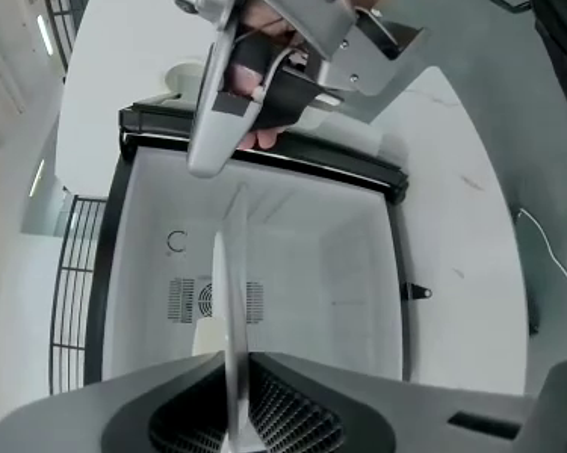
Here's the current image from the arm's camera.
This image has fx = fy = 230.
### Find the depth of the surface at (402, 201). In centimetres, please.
44.8 centimetres from the camera.

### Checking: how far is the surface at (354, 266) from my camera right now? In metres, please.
0.482 metres or so.

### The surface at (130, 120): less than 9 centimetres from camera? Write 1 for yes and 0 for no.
0

